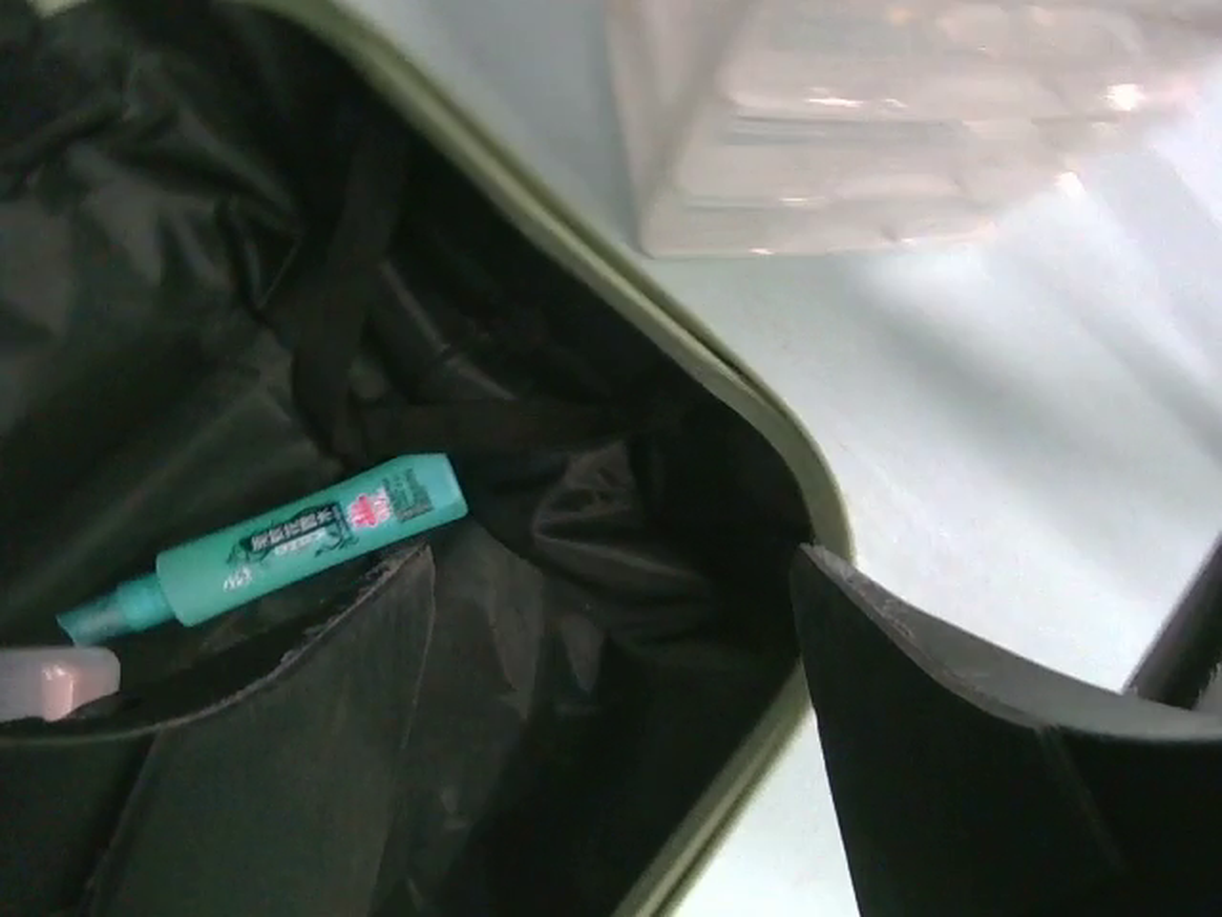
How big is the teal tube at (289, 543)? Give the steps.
Actual size: about 16.8 cm
Endpoints: (67, 633), (456, 477)
Size in pixels = sqrt((456 - 67)^2 + (633 - 477)^2) = 419 px
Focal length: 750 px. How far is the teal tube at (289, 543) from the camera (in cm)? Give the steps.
Depth = focal length * actual size / size in pixels = 750 * 16.8 / 419 = 30.1 cm
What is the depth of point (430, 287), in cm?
33.9
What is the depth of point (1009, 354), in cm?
45.8
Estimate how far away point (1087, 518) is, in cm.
45.0
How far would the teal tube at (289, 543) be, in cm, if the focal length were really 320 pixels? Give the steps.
Depth = focal length * actual size / size in pixels = 320 * 16.8 / 419 = 12.8 cm
